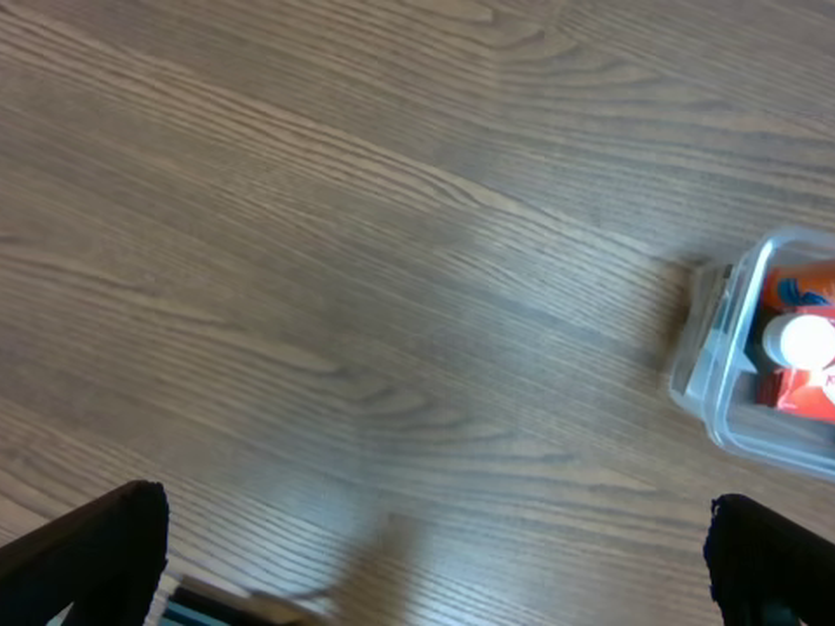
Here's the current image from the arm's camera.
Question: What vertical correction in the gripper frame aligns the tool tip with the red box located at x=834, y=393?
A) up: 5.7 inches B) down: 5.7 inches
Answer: B

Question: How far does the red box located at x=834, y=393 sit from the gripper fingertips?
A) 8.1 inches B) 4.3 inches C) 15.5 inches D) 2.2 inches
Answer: C

